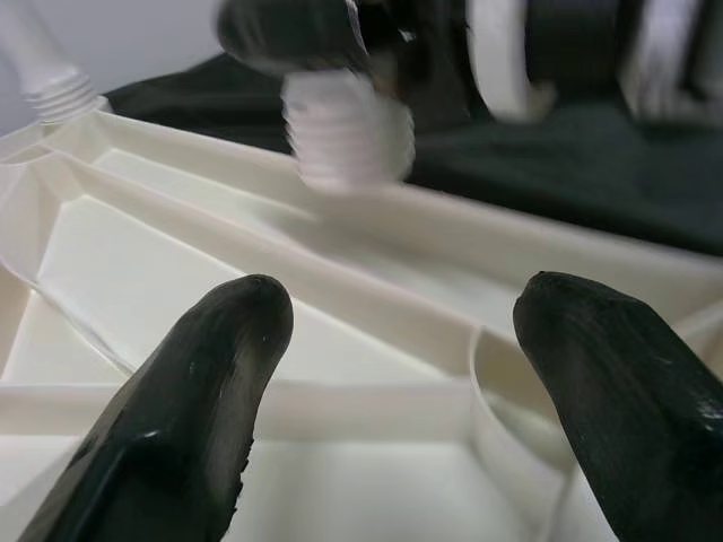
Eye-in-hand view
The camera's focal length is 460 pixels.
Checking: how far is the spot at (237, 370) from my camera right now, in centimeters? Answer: I'd say 7.1 cm.
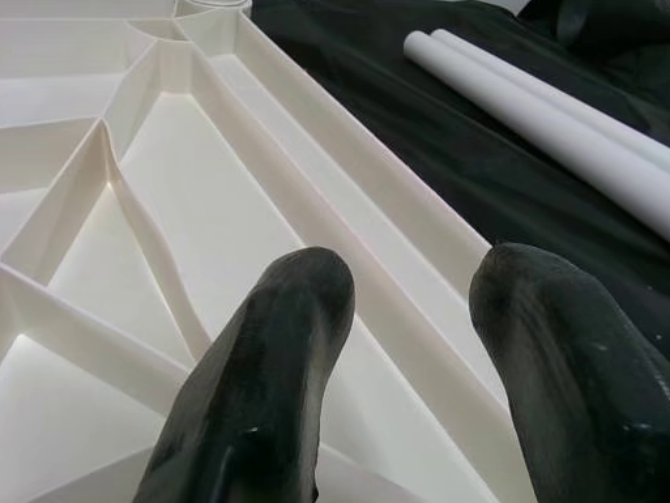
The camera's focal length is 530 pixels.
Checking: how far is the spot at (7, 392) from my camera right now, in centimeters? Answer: I'd say 16.9 cm.
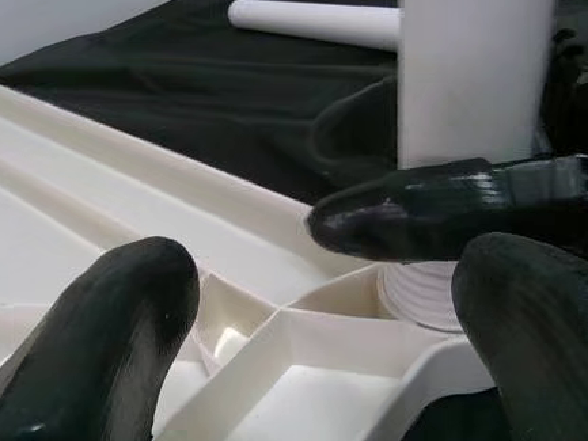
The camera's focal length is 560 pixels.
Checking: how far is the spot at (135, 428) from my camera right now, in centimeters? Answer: I'd say 7.1 cm.
